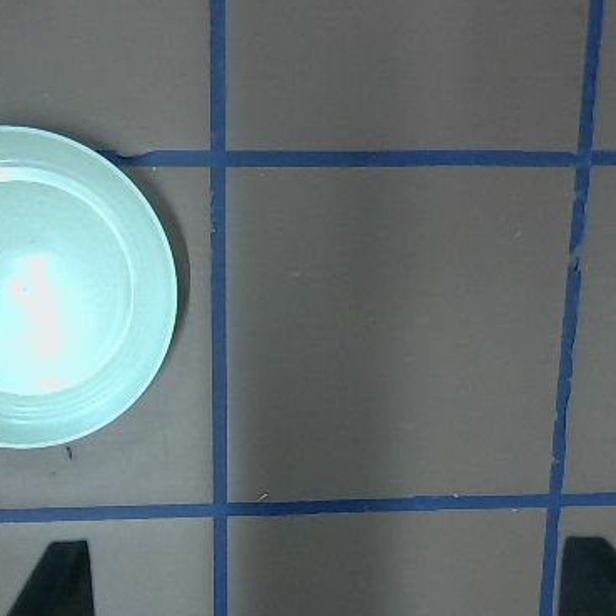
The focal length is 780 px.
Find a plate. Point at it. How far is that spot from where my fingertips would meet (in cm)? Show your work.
Where the fingertips would meet: at (324, 554), depth ≈ 15.9 cm
Plate: at (15, 279), depth ≈ 49.3 cm
Forward = object depth - fingertip depth = 49.3 - 15.9 = 33.4 cm
Right of the fingertips ≈ -17.1 cm
Down from the fingertips ≈ -9.2 cm
Total distance = √(forward² + right² + down²) = √(33.4² + (-17.1)² + (-9.2)²) = 38.6 cm
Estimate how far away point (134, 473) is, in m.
0.53
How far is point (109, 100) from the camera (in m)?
0.48
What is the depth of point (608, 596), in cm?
12.3
